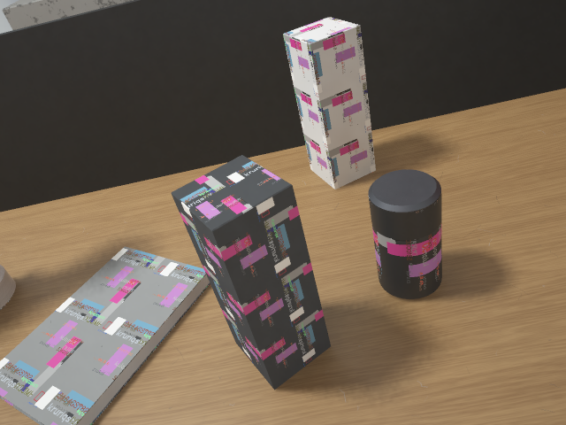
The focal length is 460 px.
The range from the camera to the can near (407, 232) is 41.7 cm.
Relative to the camera, point (425, 364) sits at a depth of 41.4 cm.
The camera is separated from the box near (256, 265) by 34.8 cm.
